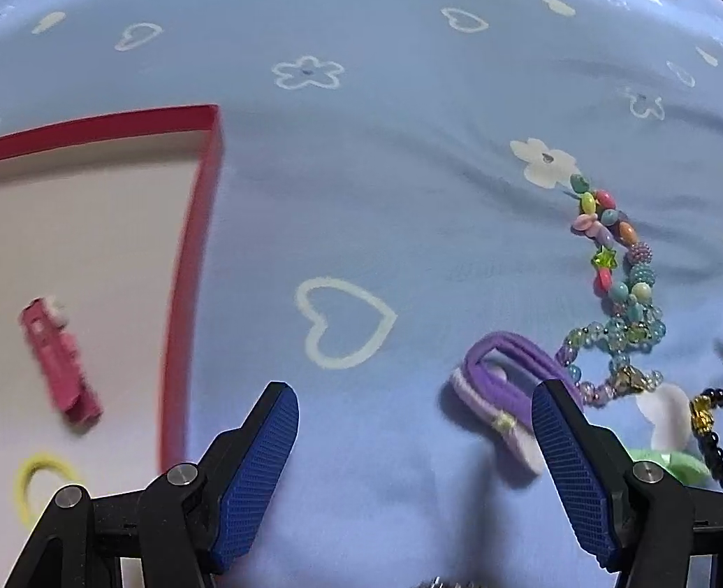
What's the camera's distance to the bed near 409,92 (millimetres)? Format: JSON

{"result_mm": 224}

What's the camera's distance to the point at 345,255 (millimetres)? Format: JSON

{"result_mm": 174}

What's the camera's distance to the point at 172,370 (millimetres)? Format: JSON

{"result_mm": 130}

